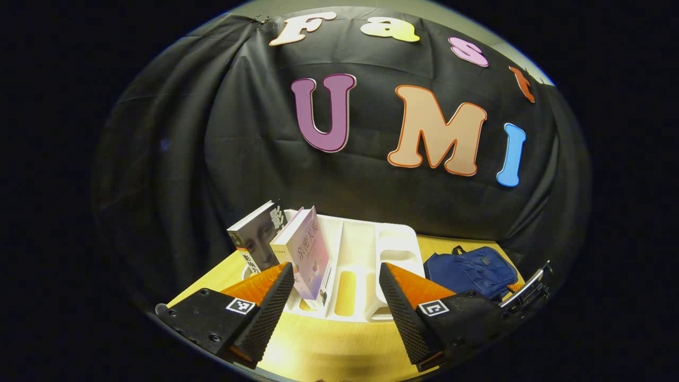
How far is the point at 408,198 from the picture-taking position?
576mm

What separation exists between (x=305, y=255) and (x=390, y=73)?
1.943 ft

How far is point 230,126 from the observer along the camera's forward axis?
502 millimetres

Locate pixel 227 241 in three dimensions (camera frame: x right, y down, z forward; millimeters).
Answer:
(-560, 268, 689)

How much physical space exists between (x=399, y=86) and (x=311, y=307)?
716mm

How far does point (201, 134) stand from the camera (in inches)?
18.23

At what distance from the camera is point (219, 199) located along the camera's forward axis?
0.61 metres

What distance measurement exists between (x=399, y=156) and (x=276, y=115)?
462 millimetres

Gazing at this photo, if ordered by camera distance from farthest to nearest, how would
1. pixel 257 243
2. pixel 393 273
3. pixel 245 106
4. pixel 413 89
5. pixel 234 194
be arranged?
pixel 234 194, pixel 245 106, pixel 413 89, pixel 257 243, pixel 393 273

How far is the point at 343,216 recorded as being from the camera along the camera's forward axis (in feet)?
2.30

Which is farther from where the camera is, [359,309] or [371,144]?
[371,144]

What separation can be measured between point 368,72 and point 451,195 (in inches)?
21.82

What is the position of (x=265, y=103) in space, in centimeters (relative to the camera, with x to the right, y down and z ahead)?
(-27.5, -38.3, 50.4)

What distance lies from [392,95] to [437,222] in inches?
21.95

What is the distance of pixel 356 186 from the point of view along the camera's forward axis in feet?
1.99

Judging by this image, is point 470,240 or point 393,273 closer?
point 393,273

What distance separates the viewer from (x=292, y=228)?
0.921 feet

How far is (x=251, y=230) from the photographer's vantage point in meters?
0.27

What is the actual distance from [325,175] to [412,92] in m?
0.44

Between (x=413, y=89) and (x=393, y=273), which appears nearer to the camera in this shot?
(x=393, y=273)

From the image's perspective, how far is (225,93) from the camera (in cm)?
43.6

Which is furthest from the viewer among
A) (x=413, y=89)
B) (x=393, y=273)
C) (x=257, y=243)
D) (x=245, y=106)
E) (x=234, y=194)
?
(x=234, y=194)

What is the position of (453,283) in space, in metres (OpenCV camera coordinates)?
(0.310, 0.273, 0.323)
